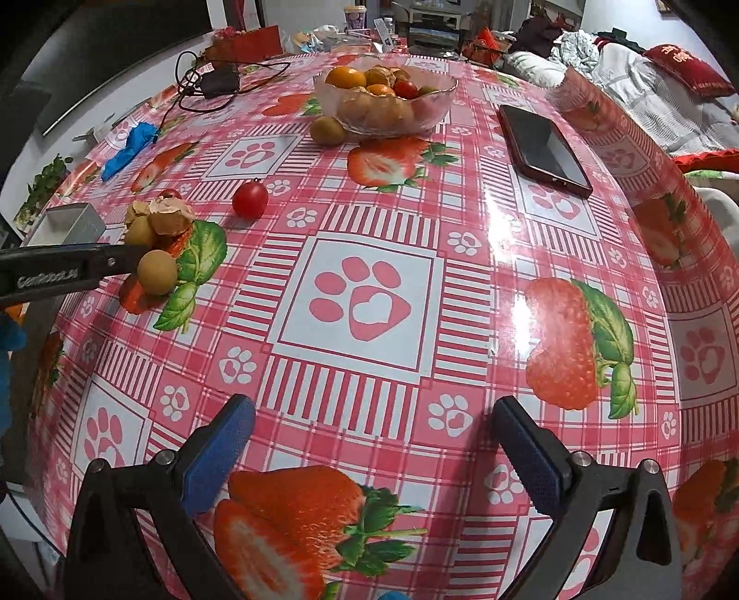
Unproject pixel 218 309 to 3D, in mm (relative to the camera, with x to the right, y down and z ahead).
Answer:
(-79, -3, 130)

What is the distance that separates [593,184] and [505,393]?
233 mm

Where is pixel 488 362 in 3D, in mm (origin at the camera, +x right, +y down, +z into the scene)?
(51, 21, 118)

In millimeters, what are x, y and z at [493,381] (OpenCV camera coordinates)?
(52, 29, 114)

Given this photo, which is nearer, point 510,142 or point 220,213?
point 220,213

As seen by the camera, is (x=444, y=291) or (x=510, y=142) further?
(x=510, y=142)

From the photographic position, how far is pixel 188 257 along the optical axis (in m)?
0.147

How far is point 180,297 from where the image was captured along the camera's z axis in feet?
0.440

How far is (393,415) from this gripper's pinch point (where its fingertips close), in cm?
2.3

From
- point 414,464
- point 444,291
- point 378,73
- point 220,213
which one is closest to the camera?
point 414,464

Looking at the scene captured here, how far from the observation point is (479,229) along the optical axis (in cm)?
15.4

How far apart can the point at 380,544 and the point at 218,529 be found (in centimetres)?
6.8

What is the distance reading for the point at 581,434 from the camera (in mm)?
99

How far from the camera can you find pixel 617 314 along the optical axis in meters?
0.127

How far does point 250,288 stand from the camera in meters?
0.135

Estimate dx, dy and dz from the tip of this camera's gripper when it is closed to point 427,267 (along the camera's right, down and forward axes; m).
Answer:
(0.027, -0.060, 0.011)

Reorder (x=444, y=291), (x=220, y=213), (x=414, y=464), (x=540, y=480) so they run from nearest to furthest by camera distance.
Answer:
(x=540, y=480), (x=414, y=464), (x=444, y=291), (x=220, y=213)

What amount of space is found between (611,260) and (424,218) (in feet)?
0.462

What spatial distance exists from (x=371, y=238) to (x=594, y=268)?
5.74 inches

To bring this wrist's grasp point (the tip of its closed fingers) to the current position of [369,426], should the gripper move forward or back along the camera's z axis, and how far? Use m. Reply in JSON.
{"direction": "back", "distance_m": 0.023}

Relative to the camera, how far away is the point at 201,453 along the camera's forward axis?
65mm

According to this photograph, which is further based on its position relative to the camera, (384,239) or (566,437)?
(384,239)

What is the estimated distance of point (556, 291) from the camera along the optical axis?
0.134 m

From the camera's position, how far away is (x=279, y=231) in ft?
0.502

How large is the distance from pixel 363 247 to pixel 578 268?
133 mm

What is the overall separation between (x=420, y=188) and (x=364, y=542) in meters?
0.193

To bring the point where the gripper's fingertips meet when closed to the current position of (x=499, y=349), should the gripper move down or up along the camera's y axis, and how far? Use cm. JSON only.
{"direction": "up", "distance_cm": 2.1}
